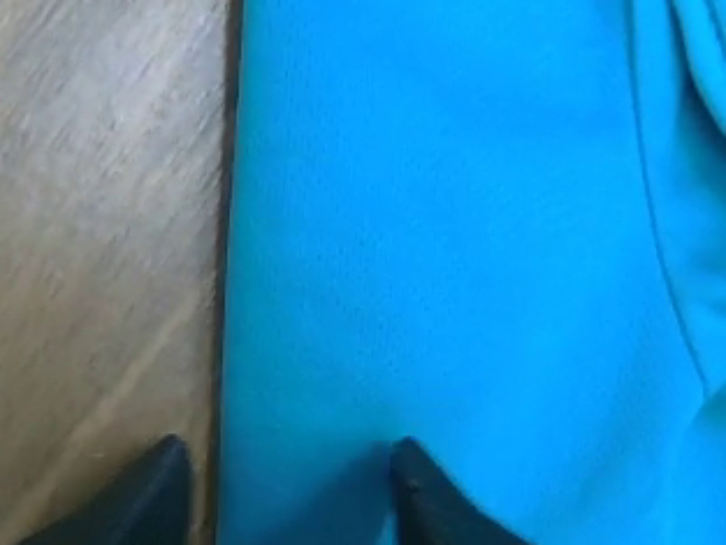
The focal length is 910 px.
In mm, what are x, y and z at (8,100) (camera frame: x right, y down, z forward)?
(-56, -27, 142)

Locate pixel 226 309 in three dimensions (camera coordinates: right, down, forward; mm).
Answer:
(-23, 6, 153)

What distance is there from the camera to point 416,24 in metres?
0.16

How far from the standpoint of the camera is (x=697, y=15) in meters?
0.18

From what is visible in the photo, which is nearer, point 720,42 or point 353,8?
point 353,8

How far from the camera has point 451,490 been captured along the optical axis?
0.369ft

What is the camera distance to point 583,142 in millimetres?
173

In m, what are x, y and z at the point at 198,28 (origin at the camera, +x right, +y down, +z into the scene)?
(-0.028, -0.040, 0.153)

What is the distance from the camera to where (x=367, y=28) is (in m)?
0.16

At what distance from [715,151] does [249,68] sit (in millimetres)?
95

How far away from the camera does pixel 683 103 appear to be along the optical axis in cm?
18.2

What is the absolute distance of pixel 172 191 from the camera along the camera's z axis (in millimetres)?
152

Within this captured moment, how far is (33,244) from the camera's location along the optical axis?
14.3cm

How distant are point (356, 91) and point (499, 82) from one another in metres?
0.03

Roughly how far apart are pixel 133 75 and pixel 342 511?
82mm

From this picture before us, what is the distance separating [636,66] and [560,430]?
70mm

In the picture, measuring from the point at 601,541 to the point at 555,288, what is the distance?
0.165 feet

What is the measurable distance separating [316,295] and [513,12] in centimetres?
6.3

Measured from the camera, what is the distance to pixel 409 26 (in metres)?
0.16

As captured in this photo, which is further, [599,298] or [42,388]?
[599,298]

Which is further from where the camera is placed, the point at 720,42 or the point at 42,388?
the point at 720,42
